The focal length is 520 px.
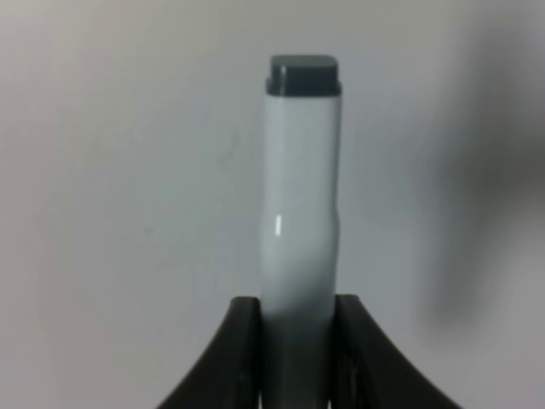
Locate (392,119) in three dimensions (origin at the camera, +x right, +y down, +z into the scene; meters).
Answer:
(0.049, -0.036, 0.219)

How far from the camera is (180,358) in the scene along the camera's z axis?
0.278m

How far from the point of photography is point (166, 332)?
0.888 feet

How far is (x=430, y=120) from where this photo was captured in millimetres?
219

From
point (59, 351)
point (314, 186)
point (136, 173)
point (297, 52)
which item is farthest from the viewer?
point (59, 351)

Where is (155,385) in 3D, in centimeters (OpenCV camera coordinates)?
(-6.5, 9.8, 28.4)

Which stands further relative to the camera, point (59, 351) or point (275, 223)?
point (59, 351)

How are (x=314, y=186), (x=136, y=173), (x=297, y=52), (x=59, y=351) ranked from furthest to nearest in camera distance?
(x=59, y=351)
(x=136, y=173)
(x=297, y=52)
(x=314, y=186)

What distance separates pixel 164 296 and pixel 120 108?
0.315 feet

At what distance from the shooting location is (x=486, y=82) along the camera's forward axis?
211 millimetres

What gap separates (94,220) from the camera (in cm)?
24.3

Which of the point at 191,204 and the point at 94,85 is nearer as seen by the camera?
the point at 94,85

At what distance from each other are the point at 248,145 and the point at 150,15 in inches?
2.52

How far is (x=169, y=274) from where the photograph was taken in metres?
0.255

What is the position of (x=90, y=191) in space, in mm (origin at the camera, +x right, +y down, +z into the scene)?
(-83, -6, 237)

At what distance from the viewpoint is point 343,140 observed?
0.732ft

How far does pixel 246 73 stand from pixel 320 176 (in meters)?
0.129

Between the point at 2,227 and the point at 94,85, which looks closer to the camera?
the point at 94,85

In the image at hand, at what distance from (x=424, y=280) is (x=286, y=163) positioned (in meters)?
0.180

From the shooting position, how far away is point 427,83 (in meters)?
0.212

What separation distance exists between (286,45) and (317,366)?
0.461 ft

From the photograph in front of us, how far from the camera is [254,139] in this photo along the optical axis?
0.224 meters

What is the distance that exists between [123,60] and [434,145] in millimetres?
134
